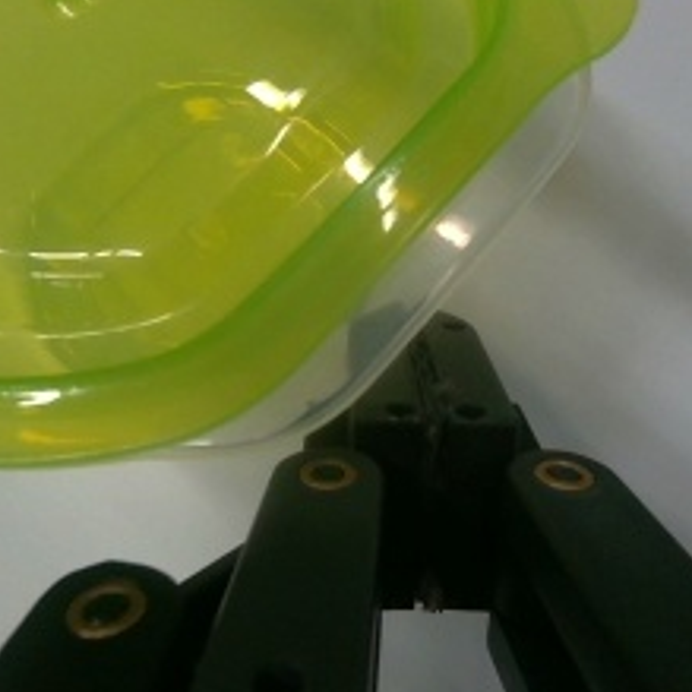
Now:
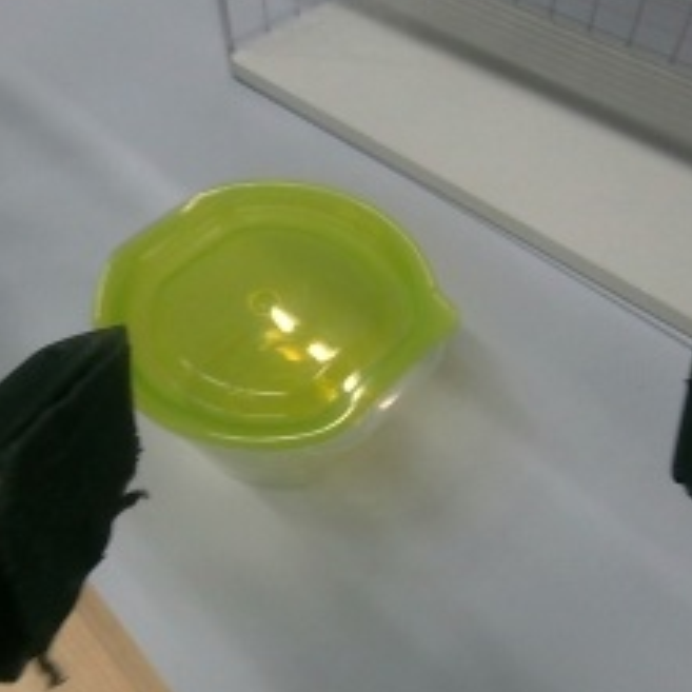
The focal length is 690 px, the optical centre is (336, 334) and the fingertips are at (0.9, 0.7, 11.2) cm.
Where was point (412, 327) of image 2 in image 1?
[482, 41]
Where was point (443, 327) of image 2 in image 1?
[579, 36]
